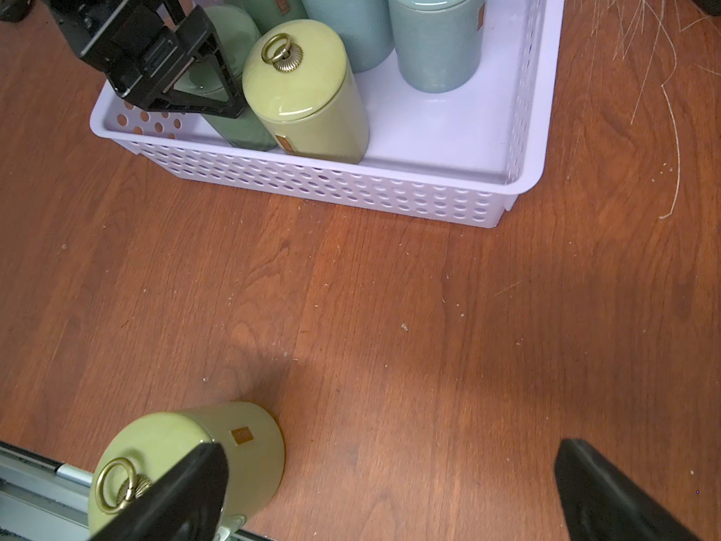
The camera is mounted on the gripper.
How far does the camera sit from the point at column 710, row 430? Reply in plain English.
Somewhere near 8 inches.
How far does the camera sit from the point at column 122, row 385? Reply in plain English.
Somewhere near 13 inches.
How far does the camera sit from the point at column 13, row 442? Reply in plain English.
Somewhere near 13 inches.
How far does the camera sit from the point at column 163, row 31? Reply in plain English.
Somewhere near 9 inches.
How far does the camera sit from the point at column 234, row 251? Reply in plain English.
Somewhere near 13 inches.
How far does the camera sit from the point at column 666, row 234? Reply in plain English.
Somewhere near 10 inches.
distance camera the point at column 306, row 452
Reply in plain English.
About 11 inches from the camera.
